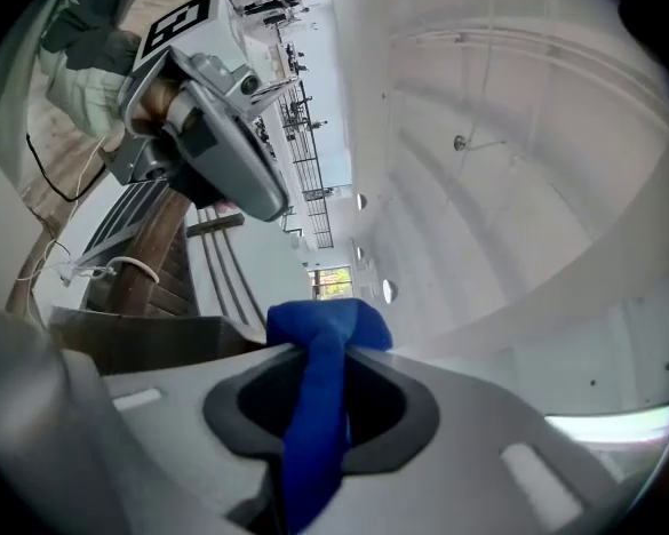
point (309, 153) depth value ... 201 in
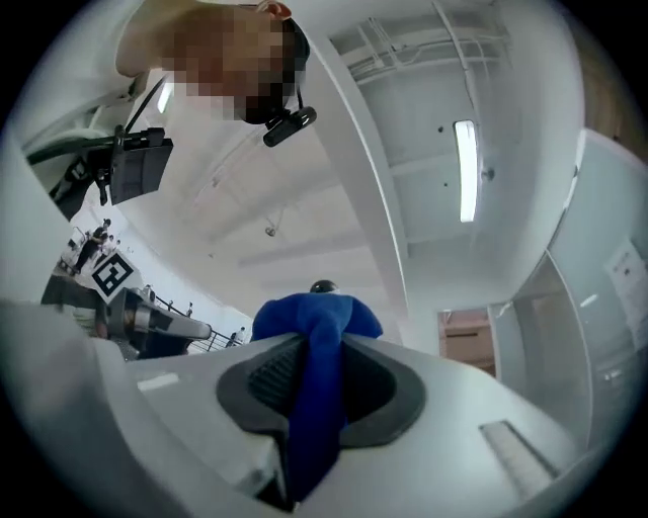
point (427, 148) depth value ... 64 in
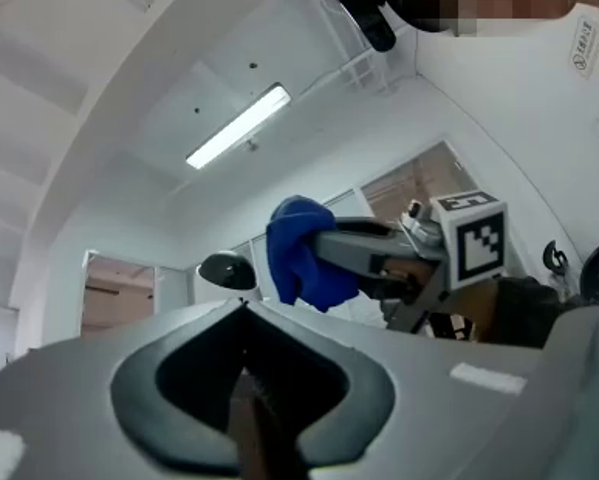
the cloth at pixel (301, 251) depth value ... 9 in
